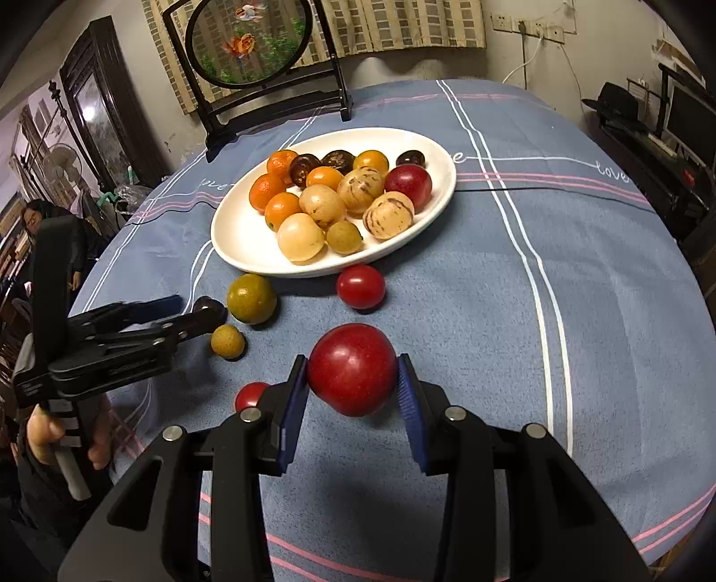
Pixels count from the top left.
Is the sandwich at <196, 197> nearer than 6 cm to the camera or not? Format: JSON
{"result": null}
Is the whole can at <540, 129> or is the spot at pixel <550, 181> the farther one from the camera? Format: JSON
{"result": null}
Where in the image can you see a tomato? Format: JSON
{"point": [360, 287]}
how far away is the spot at pixel <244, 268> from the camera in this shot
In centimeters, please. Format: JSON
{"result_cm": 19.9}
Is the distance from the camera to the small yellow fruit at <228, 341> greater than the distance to the spot at pixel <286, 481>? Format: JSON
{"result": true}
what's the real distance the spot at pixel <410, 303> to the red plum at <351, 369>
In centimeters, please. Format: JSON
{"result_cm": 9.4}
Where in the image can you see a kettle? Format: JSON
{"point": null}
